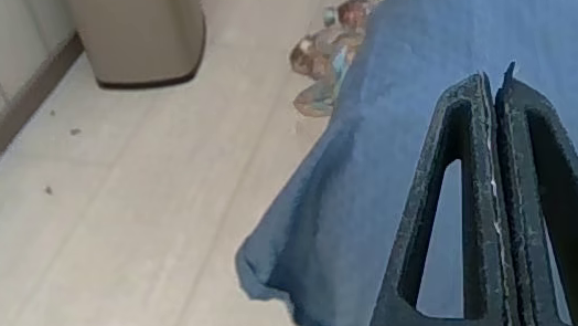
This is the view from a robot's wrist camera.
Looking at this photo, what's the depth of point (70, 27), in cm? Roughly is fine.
136 centimetres.

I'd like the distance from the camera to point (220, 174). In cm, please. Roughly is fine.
114 centimetres.

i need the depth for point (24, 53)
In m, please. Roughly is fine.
1.28 metres.

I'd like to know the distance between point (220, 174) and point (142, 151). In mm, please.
136 millimetres.

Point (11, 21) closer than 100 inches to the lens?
Yes.

